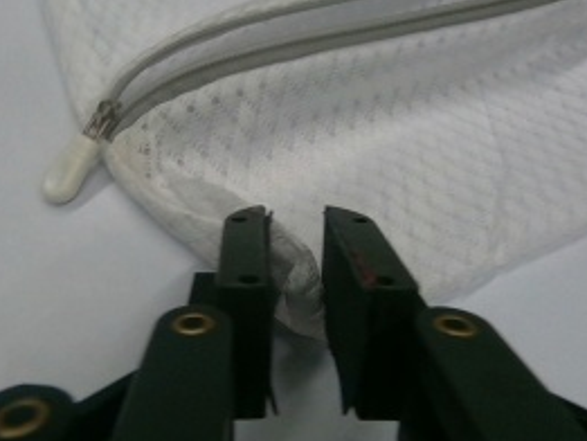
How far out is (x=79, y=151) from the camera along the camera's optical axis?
0.398 ft

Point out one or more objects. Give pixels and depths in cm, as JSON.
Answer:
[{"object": "bag", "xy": [446, 100], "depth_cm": 15.9}]

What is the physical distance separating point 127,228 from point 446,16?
12.7 cm

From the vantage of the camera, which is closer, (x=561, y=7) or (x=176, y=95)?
(x=176, y=95)

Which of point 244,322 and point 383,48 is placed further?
point 383,48

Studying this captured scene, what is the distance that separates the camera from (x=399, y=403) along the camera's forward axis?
0.252ft

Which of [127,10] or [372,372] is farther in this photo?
[127,10]

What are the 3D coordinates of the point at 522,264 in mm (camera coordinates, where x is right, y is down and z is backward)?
(55, 11, -122)

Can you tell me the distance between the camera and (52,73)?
0.499ft

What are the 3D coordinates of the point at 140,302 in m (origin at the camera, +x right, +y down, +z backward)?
(-0.037, 0.020, -0.114)

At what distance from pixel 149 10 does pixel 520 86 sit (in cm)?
13.0

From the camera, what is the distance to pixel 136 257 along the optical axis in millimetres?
114

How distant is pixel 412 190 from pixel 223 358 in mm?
87

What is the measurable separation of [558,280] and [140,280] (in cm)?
10.7

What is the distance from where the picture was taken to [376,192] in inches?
5.17

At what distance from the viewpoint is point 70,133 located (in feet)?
0.450

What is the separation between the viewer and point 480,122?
15.7cm

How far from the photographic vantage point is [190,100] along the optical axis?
5.40 inches
